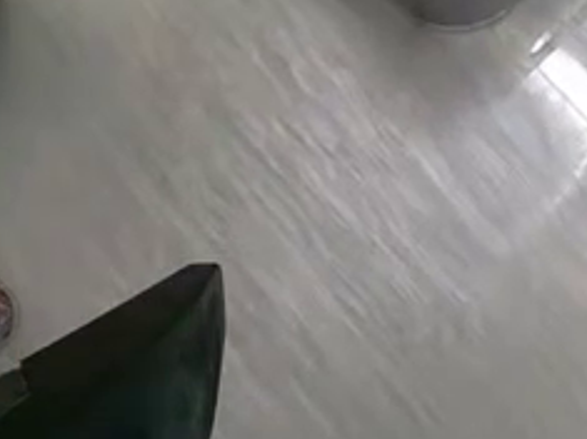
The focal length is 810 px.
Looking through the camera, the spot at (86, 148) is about 27.8 cm away.
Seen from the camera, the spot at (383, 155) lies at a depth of 25.5 cm.
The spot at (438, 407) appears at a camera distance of 24.3 cm.
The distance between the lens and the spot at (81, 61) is 28.2 cm.
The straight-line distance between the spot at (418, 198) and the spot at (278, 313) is 5.7 cm.
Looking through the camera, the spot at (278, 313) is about 25.7 cm away.
